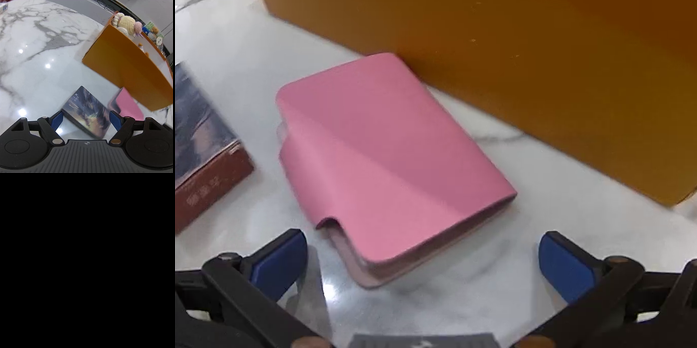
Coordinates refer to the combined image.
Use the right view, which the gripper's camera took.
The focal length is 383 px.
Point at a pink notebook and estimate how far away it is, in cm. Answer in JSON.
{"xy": [390, 153], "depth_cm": 15.4}
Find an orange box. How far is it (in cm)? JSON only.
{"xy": [507, 16], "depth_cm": 13.7}
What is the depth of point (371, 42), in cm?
19.6
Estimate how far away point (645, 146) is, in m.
0.140
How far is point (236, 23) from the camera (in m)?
0.243
